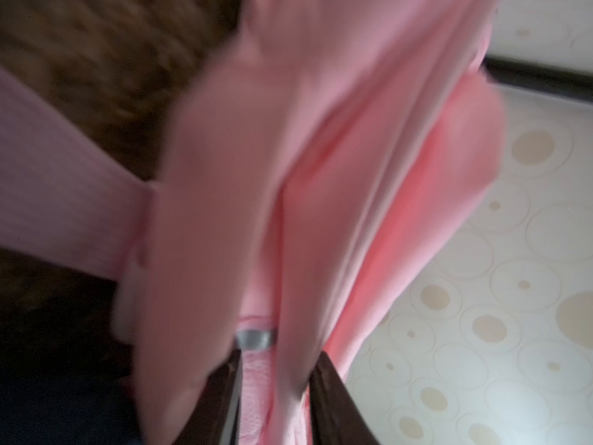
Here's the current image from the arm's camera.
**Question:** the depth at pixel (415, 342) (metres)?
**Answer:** Pixel (415, 342) has a depth from the camera of 0.652 meters.

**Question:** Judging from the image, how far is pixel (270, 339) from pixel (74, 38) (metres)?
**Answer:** Measured point to point, pixel (270, 339) and pixel (74, 38) are 0.097 meters apart.

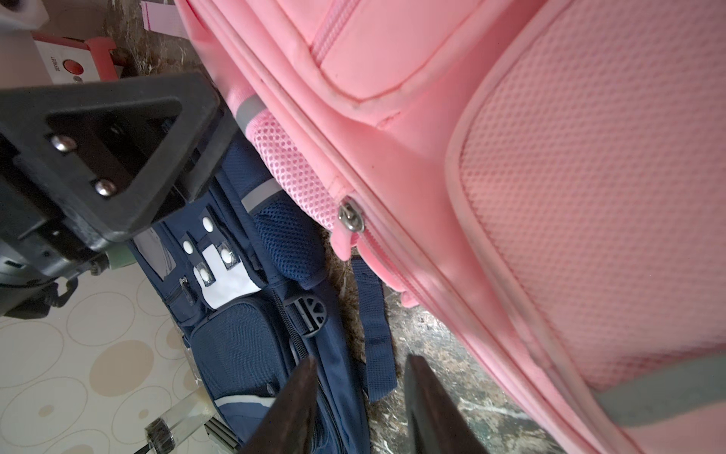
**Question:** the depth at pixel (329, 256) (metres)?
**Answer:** Pixel (329, 256) has a depth from the camera of 0.222 meters.

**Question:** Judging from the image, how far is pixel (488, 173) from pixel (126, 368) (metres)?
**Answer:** Measured point to point, pixel (488, 173) and pixel (126, 368) are 0.820 meters apart.

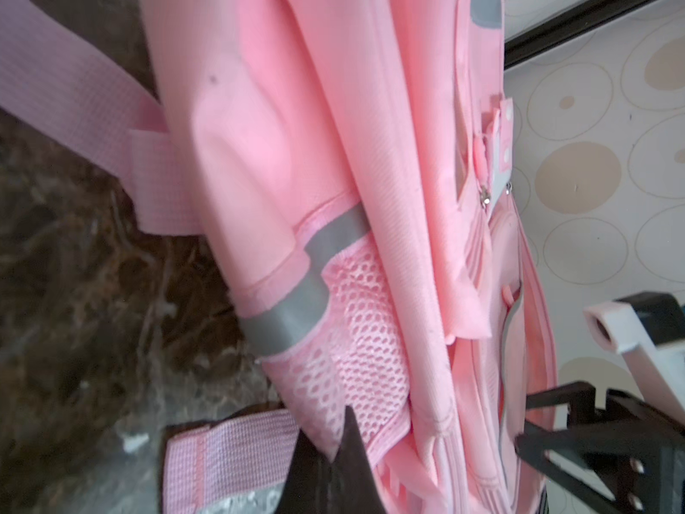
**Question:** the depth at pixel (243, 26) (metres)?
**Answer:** Pixel (243, 26) has a depth from the camera of 0.055 meters.

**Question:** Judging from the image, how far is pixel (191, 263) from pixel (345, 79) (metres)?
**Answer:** Measured point to point, pixel (191, 263) and pixel (345, 79) are 0.085 meters apart.

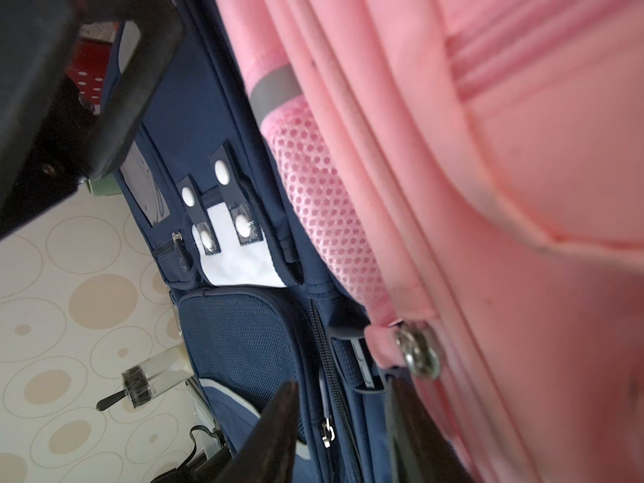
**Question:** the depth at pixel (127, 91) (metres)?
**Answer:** Pixel (127, 91) has a depth from the camera of 0.106 meters.

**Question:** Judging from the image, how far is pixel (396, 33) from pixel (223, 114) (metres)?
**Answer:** Measured point to point, pixel (396, 33) and pixel (223, 114) are 0.133 meters apart.

